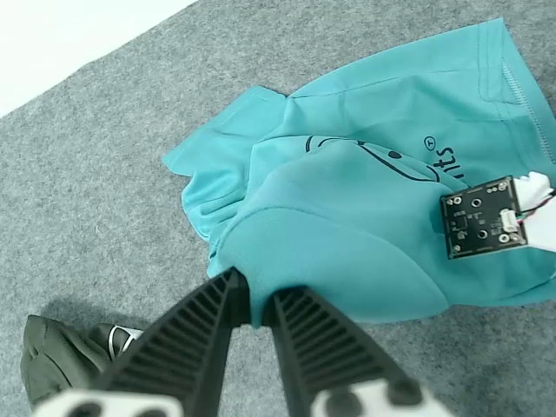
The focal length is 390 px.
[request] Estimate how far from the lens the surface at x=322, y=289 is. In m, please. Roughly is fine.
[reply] 0.13 m.
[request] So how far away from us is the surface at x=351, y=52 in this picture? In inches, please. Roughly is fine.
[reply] Maybe 14 in.
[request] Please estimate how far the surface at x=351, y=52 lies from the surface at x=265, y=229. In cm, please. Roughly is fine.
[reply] Estimated: 28 cm.
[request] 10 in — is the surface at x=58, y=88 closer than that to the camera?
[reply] no
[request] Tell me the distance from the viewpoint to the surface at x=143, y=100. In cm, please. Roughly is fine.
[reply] Its depth is about 40 cm.
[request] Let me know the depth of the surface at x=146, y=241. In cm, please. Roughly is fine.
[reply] Approximately 36 cm.
